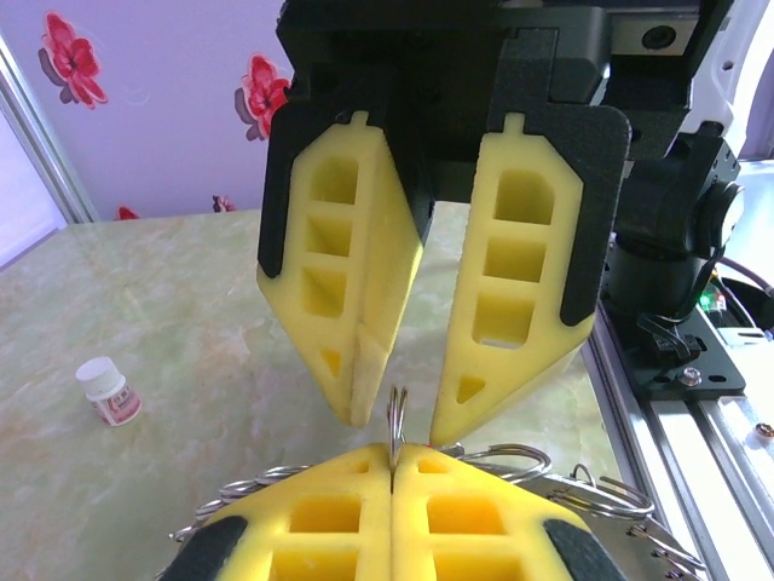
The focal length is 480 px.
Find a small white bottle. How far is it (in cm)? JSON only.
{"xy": [109, 392], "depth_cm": 35.6}
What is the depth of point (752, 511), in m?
0.258
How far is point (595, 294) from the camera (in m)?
0.086
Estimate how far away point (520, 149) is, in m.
0.088
